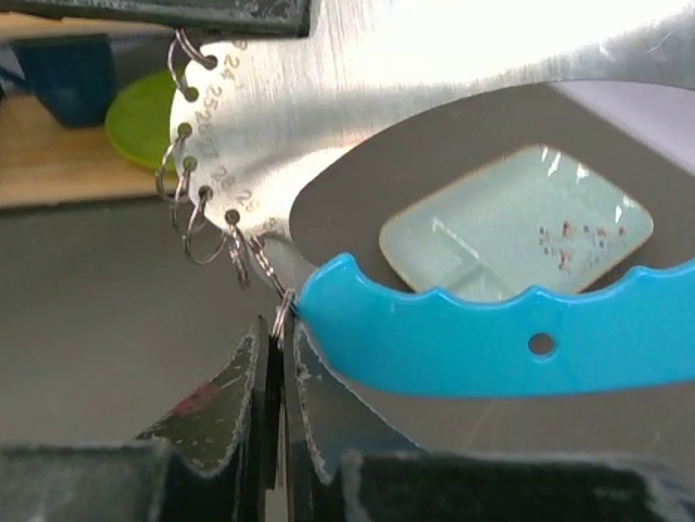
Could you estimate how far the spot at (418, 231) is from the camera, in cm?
48.8
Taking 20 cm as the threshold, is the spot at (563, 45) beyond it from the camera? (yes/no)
No
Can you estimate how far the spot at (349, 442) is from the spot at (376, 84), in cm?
9.3
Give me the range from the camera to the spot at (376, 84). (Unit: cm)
14.3
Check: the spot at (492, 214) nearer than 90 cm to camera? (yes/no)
Yes
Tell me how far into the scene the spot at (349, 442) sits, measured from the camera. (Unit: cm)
7.8
